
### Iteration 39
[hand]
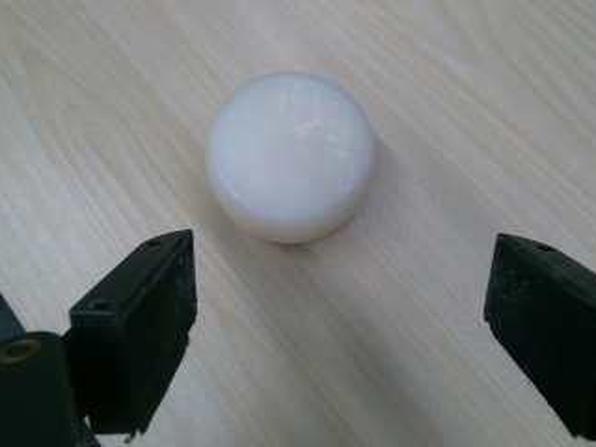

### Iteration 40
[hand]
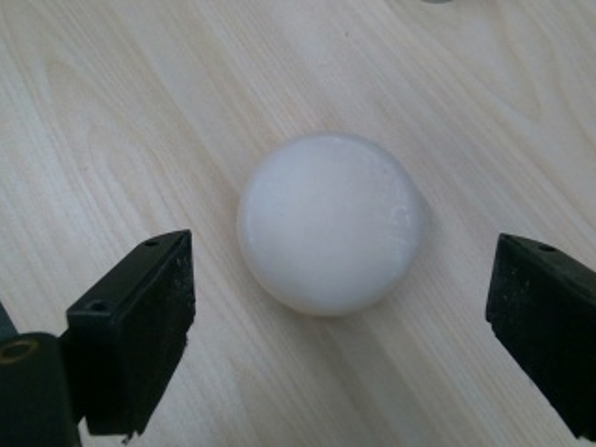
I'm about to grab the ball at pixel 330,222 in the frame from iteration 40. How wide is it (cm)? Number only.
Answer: 6.4
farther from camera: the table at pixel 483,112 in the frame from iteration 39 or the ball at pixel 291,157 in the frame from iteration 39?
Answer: table
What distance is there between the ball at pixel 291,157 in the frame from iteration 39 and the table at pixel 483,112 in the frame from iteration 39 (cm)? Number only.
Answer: 10.5
